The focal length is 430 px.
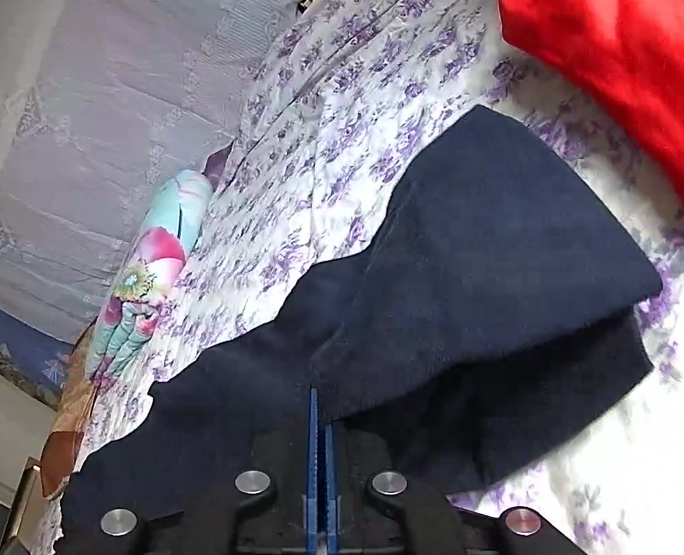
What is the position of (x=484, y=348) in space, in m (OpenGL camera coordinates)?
(0.040, -0.020, -0.114)

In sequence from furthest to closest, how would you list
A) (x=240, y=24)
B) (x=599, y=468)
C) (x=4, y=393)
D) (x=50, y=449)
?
1. (x=4, y=393)
2. (x=50, y=449)
3. (x=240, y=24)
4. (x=599, y=468)

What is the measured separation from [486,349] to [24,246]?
56.78 inches

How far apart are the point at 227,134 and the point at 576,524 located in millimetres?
1020

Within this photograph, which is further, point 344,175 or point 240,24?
point 240,24

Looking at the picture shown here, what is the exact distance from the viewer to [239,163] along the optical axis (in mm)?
877

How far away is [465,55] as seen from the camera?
32.4 cm

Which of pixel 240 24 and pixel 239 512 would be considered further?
pixel 240 24

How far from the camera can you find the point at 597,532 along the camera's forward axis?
3.39 inches

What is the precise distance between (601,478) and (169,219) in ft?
3.039

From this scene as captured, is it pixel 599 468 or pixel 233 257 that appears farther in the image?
pixel 233 257

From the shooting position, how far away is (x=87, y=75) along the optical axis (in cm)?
82.8

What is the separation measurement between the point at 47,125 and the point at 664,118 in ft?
4.051

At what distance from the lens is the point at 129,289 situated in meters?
0.736

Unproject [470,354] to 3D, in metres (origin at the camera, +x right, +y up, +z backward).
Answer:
(0.037, -0.022, -0.117)

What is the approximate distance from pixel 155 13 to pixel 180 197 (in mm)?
438

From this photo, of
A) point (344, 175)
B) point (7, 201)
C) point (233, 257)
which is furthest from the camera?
point (7, 201)

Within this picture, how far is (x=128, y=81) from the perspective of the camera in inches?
33.61

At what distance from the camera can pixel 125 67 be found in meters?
0.827

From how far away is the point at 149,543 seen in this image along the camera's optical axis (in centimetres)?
6.1

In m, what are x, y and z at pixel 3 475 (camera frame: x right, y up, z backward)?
(-1.534, -0.903, -1.343)

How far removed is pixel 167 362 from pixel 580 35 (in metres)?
0.624

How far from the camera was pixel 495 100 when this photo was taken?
0.794ft
